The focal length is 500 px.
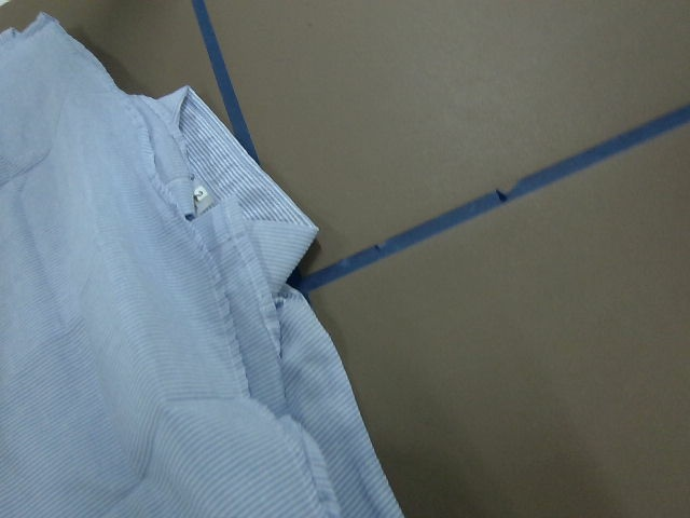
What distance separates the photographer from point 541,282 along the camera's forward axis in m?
0.25

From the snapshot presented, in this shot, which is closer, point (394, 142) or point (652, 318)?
point (652, 318)

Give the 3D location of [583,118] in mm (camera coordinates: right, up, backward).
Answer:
(132, 78, -278)

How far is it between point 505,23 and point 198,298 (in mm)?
253

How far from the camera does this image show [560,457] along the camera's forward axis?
0.737 feet

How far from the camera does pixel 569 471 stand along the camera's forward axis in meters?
0.22

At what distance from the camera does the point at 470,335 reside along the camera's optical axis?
0.831ft

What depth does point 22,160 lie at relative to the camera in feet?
1.19

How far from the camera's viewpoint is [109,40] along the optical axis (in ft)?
1.35

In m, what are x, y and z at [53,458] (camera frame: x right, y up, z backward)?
(-0.164, -0.112, -0.278)

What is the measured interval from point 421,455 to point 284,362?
0.09 meters

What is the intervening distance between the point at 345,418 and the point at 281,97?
0.21m

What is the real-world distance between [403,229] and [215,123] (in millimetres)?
156

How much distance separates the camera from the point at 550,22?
12.03 inches

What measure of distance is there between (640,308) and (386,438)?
138 millimetres

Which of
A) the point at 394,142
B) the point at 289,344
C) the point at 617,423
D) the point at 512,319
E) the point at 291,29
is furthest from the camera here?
the point at 291,29

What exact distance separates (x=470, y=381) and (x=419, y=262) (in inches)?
2.66

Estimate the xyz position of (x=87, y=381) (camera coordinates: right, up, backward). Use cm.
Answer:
(-14.9, -7.2, -28.8)

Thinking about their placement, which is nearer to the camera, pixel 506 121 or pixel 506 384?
pixel 506 384

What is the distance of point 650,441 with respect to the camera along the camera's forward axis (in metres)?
0.22

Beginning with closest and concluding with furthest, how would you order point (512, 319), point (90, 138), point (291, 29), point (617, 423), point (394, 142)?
point (617, 423) → point (512, 319) → point (394, 142) → point (90, 138) → point (291, 29)

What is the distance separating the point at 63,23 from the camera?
0.44m

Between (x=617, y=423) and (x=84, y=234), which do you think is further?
(x=84, y=234)
